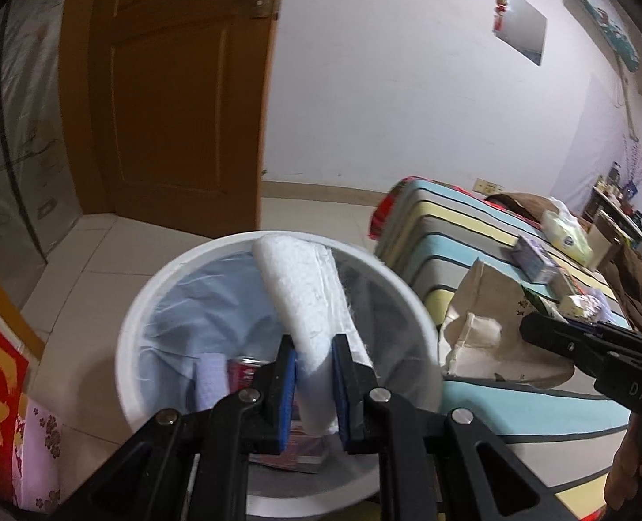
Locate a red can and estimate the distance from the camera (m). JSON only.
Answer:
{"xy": [245, 369], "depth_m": 0.246}

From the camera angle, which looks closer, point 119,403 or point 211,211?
point 119,403

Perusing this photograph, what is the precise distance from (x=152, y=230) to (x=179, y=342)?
0.993 meters

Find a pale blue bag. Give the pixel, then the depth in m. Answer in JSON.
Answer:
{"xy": [217, 304], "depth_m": 0.257}

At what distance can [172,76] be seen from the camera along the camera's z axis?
620 millimetres

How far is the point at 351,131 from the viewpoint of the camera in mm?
1162

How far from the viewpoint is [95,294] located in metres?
0.702

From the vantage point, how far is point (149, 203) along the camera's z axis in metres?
0.953

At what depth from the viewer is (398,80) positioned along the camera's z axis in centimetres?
99.9

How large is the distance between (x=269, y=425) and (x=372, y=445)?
0.030 m

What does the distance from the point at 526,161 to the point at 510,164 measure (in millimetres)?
151

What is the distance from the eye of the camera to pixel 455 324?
0.149 metres

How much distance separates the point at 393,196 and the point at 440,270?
310mm

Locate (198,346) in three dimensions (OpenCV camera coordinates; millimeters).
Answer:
(-126, 87, 248)

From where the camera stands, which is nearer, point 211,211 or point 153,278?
point 153,278

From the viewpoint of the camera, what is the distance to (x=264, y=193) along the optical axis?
1.299 m

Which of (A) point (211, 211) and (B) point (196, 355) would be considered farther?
(A) point (211, 211)

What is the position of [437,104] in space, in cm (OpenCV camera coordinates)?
(56.7, -76.3, 107.5)

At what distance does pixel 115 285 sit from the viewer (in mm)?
751
